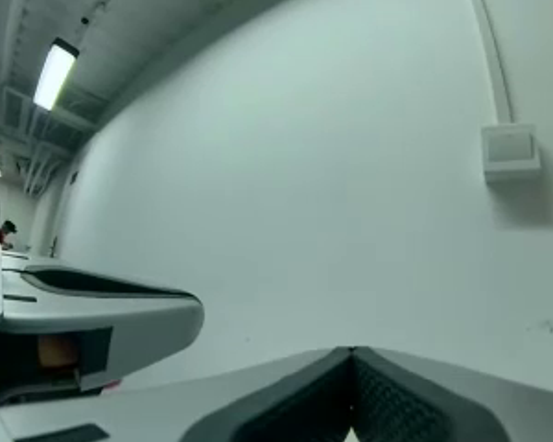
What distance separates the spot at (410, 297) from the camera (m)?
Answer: 0.394 metres
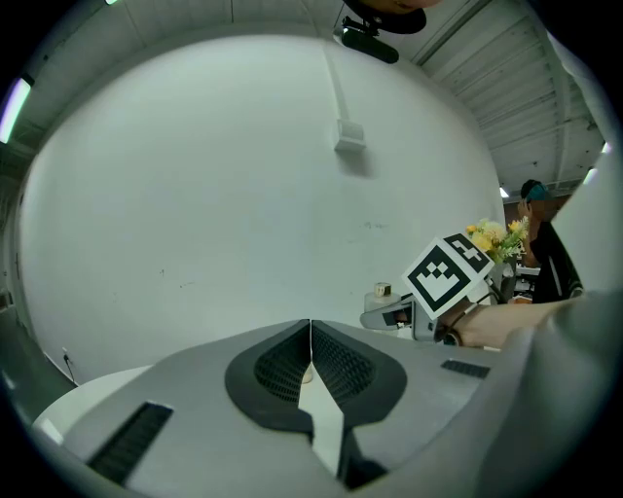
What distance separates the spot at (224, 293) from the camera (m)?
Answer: 0.308 metres
